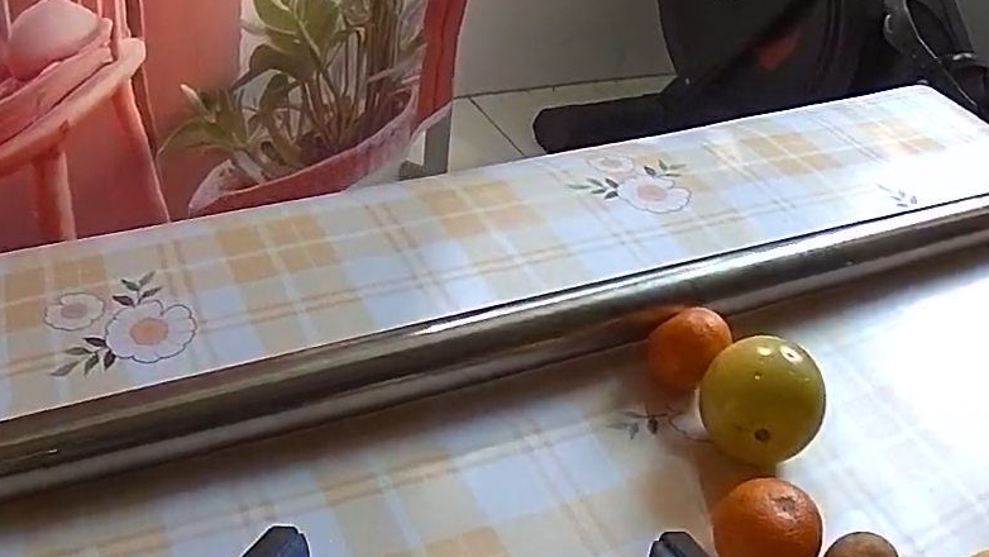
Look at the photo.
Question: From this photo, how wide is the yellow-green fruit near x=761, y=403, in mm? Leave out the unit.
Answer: 47

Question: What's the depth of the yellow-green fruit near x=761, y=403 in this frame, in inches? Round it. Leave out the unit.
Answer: 13

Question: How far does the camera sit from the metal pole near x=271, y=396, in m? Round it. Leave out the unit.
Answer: 0.32

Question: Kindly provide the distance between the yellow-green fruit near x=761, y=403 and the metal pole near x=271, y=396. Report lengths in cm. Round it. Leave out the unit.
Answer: 17

